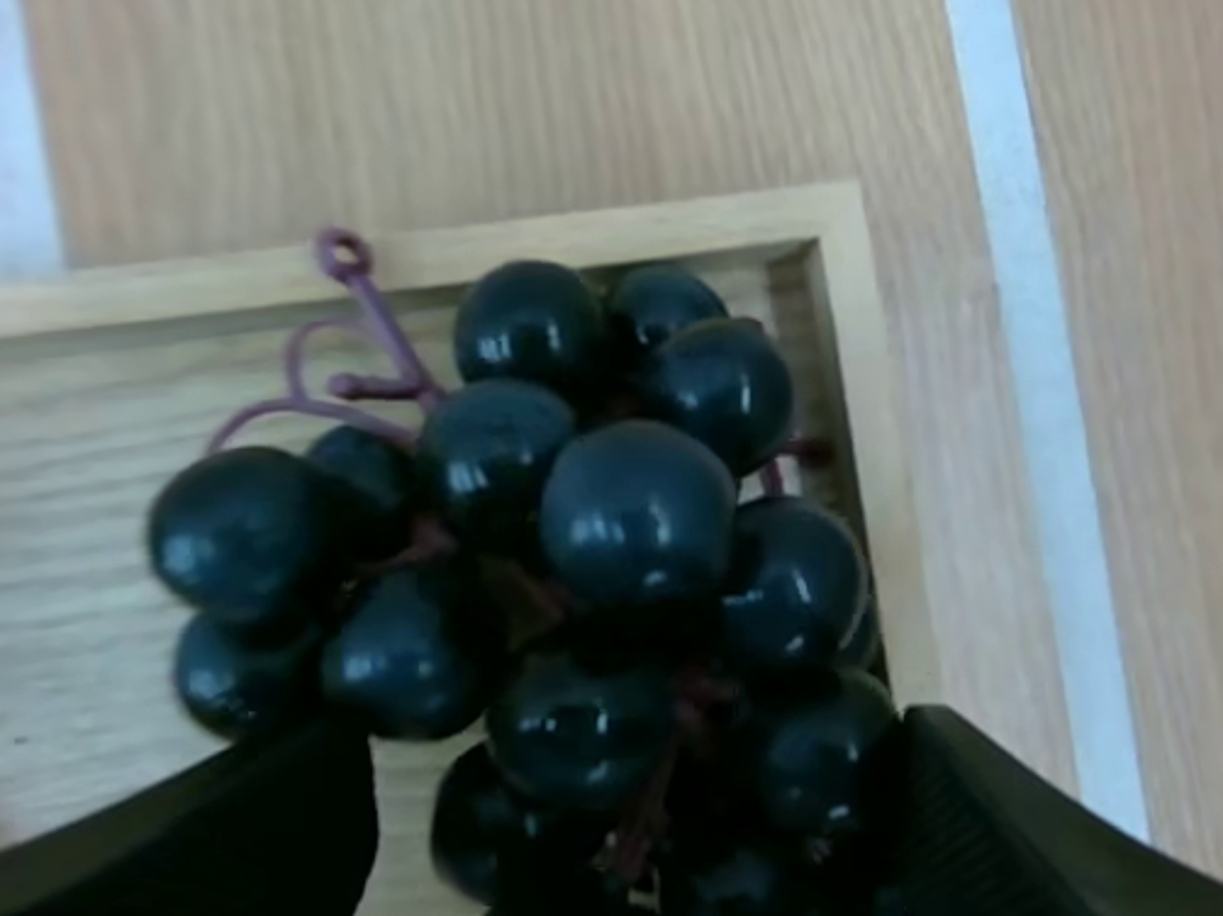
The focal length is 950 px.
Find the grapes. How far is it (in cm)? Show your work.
Location: (617, 515)
Endpoints: (539, 515), (734, 515)
Size in pixels = 734 - 539 = 195 px
Physical size ≈ 2.0 cm
Depth = focal length * physical size / size in pixels = 950 * 2.0 / 195 = 9.7 cm
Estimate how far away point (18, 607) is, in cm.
14.1
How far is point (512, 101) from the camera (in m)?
0.159
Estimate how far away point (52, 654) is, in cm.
14.2
